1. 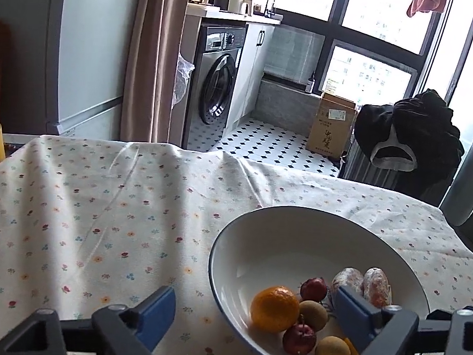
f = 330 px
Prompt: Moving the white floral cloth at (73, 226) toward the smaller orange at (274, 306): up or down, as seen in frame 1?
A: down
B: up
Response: A

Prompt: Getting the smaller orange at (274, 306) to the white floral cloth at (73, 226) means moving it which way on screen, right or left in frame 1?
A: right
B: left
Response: B

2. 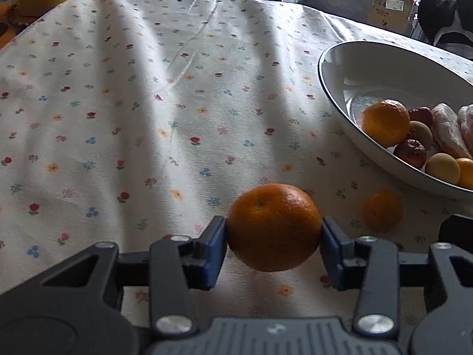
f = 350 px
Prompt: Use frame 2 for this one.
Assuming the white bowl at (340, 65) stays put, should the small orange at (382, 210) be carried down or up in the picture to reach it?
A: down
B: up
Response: B

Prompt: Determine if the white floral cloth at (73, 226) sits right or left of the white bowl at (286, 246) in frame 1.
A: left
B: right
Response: A

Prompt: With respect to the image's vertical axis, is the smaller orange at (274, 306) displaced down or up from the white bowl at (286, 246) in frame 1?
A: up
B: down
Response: B

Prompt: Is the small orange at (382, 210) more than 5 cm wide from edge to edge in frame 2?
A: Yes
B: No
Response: B

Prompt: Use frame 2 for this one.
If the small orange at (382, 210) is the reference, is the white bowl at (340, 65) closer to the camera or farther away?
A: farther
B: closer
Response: A

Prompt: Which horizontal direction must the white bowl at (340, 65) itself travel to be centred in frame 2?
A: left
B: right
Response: A

